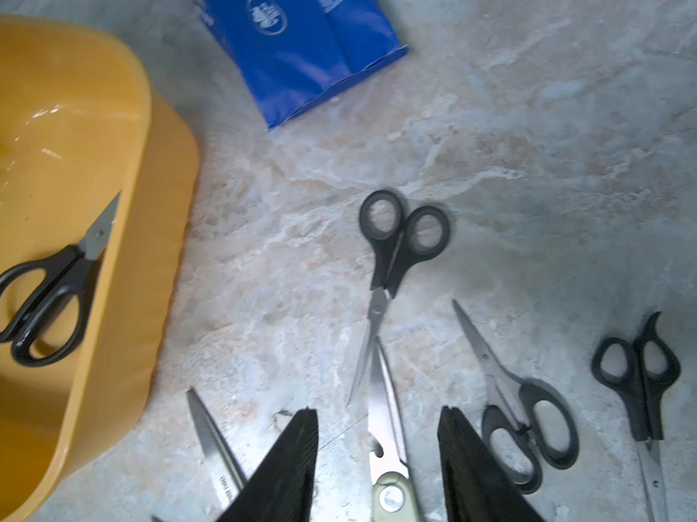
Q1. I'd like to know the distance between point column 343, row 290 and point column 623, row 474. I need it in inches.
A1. Close to 8.7 in.

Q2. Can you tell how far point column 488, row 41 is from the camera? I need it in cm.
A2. Around 21.3 cm.

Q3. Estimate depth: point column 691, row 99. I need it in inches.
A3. The depth is 7.8 in.

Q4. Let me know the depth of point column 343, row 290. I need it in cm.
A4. Roughly 20.7 cm from the viewpoint.

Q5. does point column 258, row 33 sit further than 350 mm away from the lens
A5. No

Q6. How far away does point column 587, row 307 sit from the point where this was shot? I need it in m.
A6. 0.194 m, roughly.

